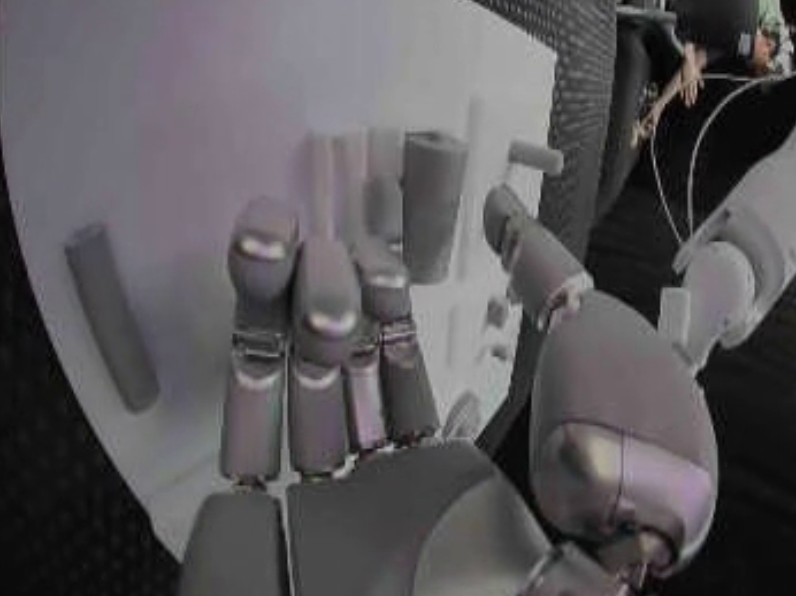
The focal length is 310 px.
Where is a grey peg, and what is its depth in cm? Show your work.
Pixel: (429, 203)
Edges: (404, 206), (459, 210)
Size in the image = √((459 - 404)² + (210 - 206)²) = 55 px
Physical size ≈ 2.7 cm
Distance from the camera = focal length × physical size / size in the image = 310 × 2.7 / 55 = 15.2 cm
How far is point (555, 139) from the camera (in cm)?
33.6
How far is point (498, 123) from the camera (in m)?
0.220
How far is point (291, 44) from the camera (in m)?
0.096
